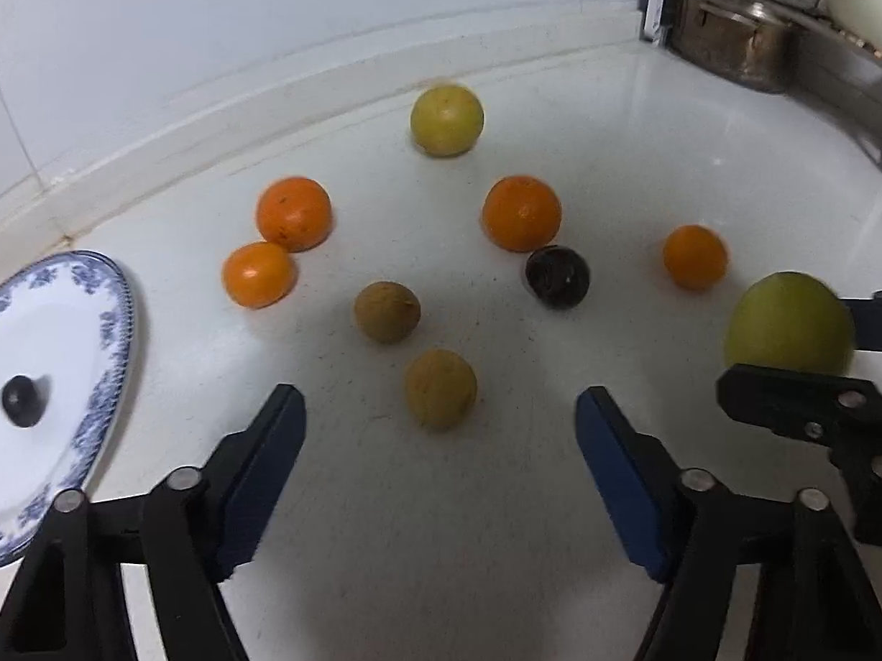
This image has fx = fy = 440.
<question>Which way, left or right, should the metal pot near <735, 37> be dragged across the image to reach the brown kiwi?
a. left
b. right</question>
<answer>a</answer>
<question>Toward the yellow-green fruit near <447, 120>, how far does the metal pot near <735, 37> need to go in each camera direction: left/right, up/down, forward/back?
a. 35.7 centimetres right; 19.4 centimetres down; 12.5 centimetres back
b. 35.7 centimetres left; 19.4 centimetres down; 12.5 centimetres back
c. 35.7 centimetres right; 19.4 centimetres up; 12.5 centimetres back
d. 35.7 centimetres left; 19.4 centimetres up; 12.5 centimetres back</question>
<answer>b</answer>
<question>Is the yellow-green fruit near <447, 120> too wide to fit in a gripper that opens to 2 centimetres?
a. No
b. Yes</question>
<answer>b</answer>
